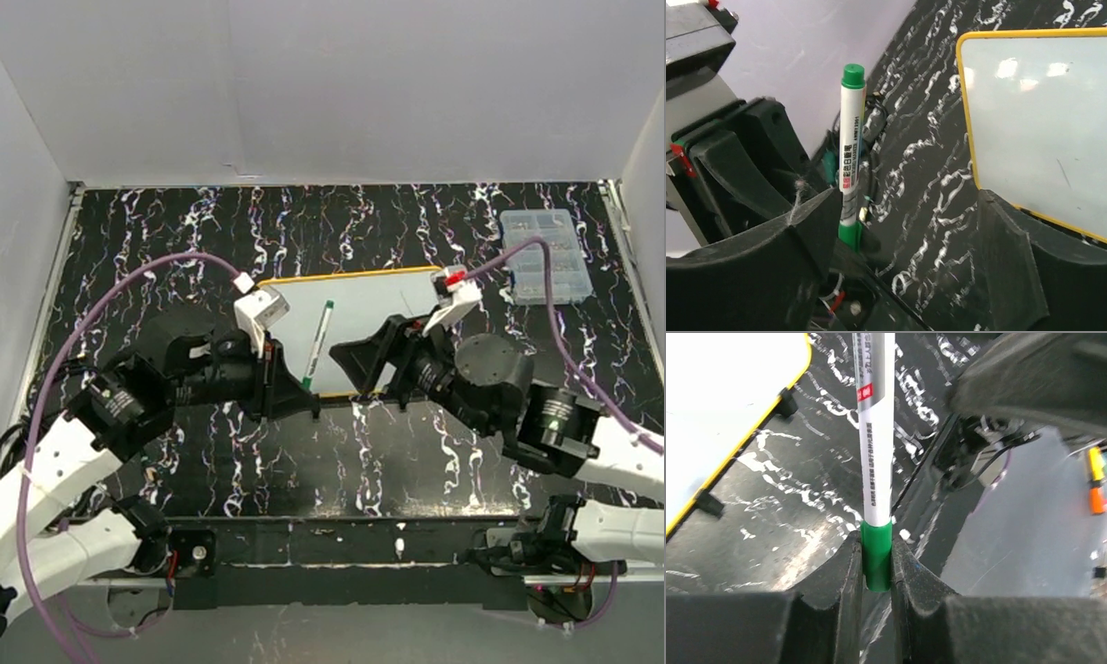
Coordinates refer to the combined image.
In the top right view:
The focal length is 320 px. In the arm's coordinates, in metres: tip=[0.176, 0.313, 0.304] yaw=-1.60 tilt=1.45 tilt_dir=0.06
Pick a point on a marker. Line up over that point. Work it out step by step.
Marker: at (849, 163)
Where the gripper would land: (1059, 285)
Gap right in the image ≈ -0.028 m
Gap up in the image ≈ 0.020 m
Image right, in the arm's axes = (cos(yaw), sin(yaw)) = (cos(-1.60), sin(-1.60)) = (-0.029, -1.000)
Image up, in the arm's axes = (-sin(yaw), cos(yaw)) = (1.000, -0.029)
Move = gap right × image right + gap up × image up = -0.028 × (-0.029, -1.000) + 0.020 × (1.000, -0.029) = (0.021, 0.027) m
Target = tip + move = (0.176, 0.313) + (0.021, 0.027) = (0.197, 0.340) m
Distance to move = √(0.021² + 0.027²) = 0.034 m
Lined up already (within 0.02 m)? 0.034 ≥ 0.02, so no
